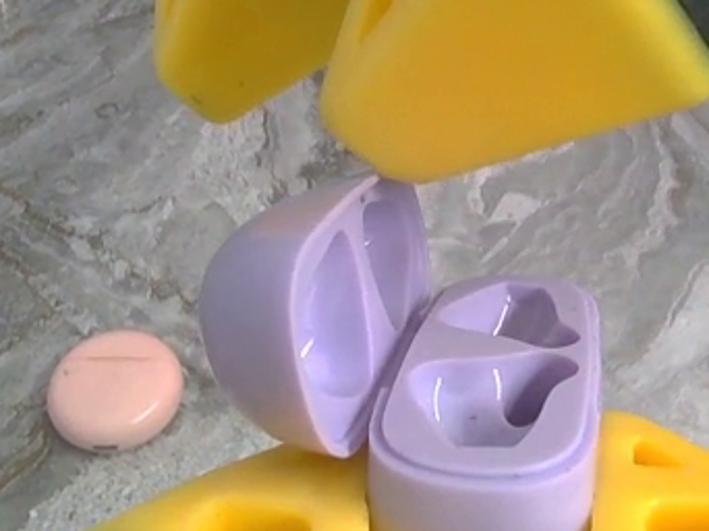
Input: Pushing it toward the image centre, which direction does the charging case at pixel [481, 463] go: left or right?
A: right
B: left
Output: B
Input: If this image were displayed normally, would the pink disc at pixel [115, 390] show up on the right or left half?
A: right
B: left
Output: B
